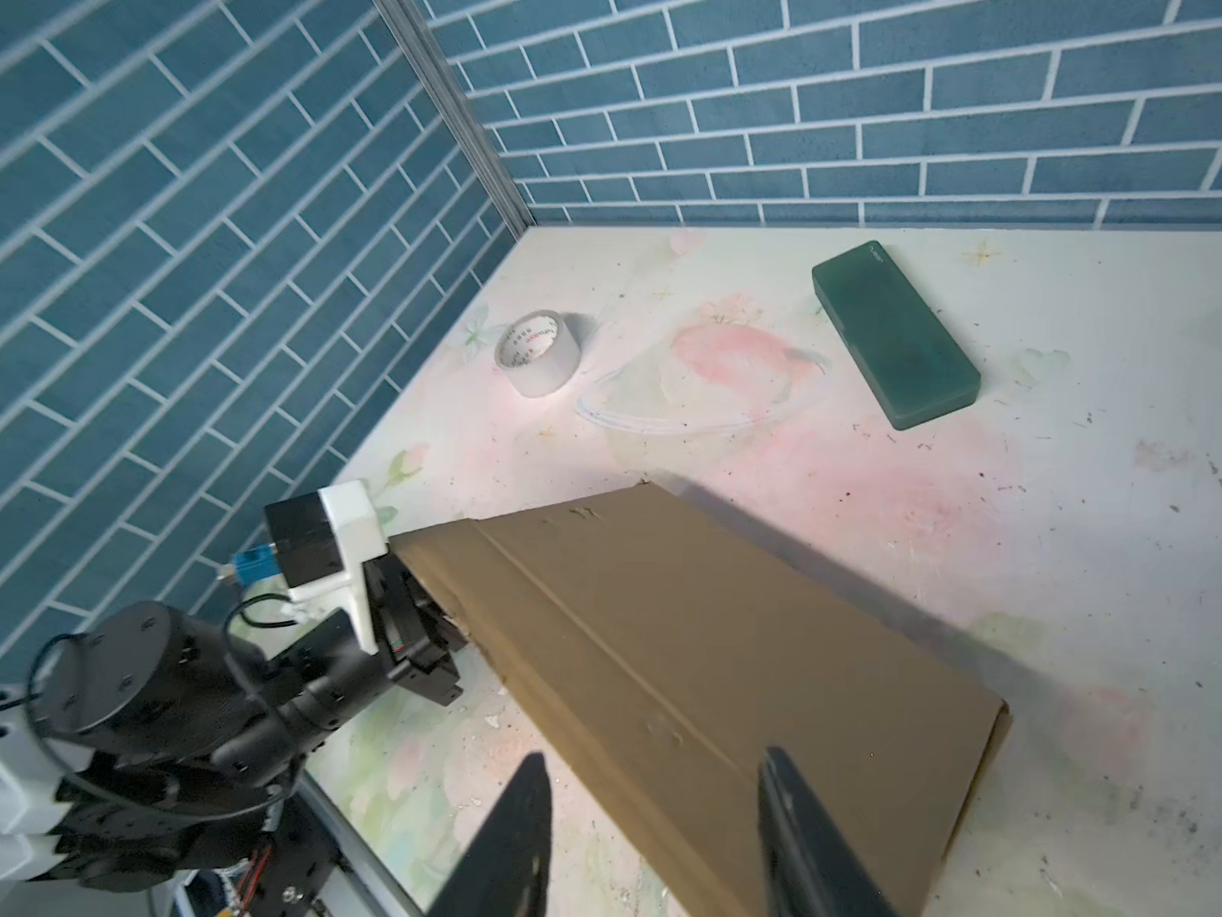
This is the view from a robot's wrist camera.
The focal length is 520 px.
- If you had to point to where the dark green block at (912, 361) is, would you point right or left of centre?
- right
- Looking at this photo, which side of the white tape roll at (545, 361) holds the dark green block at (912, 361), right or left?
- right
